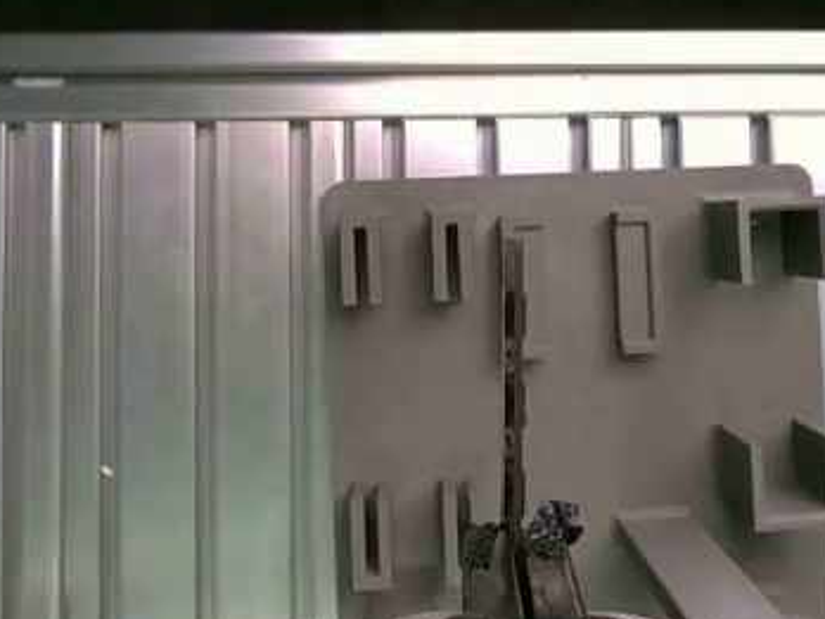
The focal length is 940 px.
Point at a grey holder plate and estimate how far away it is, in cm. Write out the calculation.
Location: (672, 278)
Endpoints: (332, 425), (820, 405)
Span in pixels = sqrt((820 - 332)^2 + (425 - 405)^2) = 488 px
Physical span ≈ 20.3 cm
Distance from the camera = focal length * physical span / span in pixels = 940 * 20.3 / 488 = 39.1 cm
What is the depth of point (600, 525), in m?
0.387
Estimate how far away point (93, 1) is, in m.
1.149
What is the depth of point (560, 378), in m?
0.388
